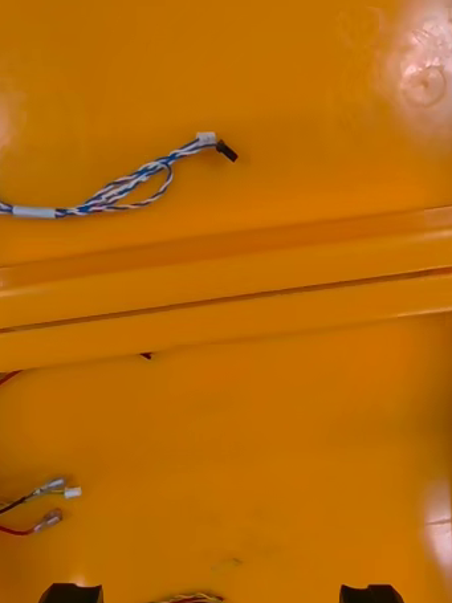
- I want to know how far point [325, 357] is from the camera.
- approximately 27.0cm
- depth from camera for point [218, 109]
- approximately 24.7cm
- Quick one: depth of point [432, 96]?
- approximately 25.1cm
- What's the distance from my viewpoint to point [184, 24]?
- approximately 24.0cm
